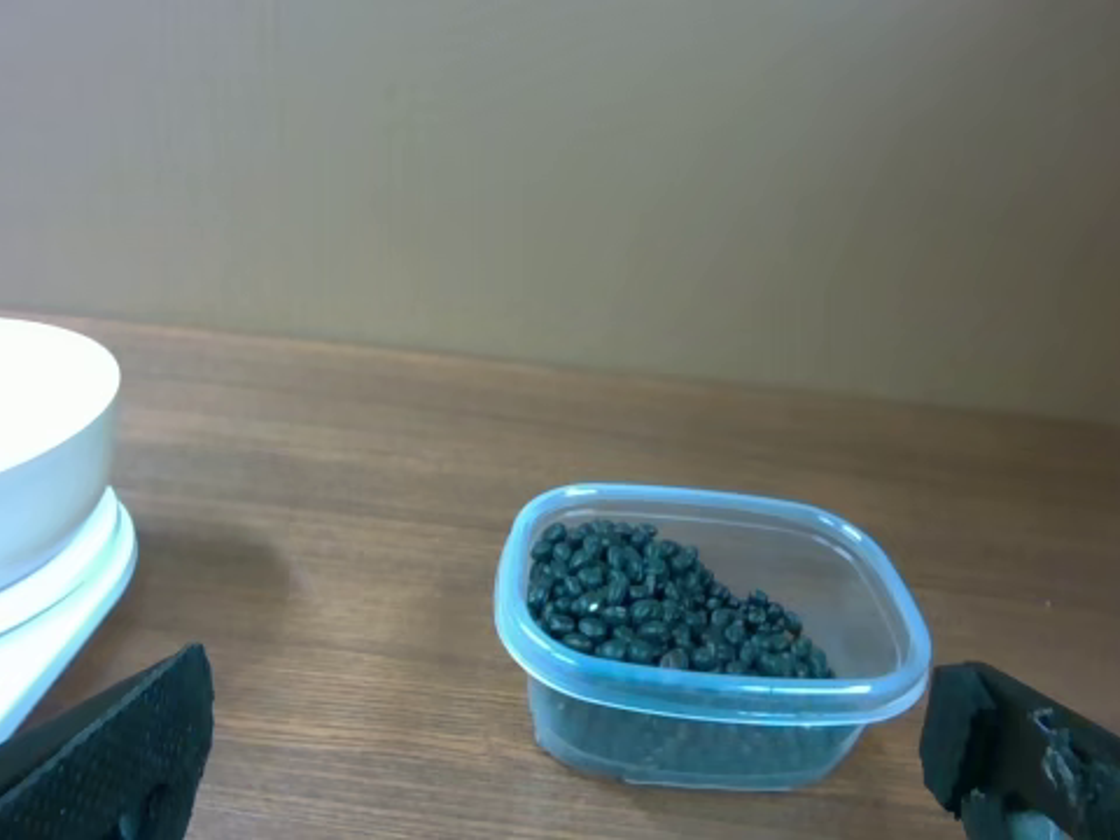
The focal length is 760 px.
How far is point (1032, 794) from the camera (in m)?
0.08
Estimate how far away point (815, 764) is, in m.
0.28
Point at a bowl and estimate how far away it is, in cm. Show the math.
Position in the image: (647, 724)
Edges: (497, 623), (930, 655)
Apparent span = √((930 − 497)² + (655 − 623)²) = 434 px
True span ≈ 15.4 cm
Depth = focal length × true span / apparent span = 760 × 15.4 / 434 = 27.0 cm
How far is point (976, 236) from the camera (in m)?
0.59
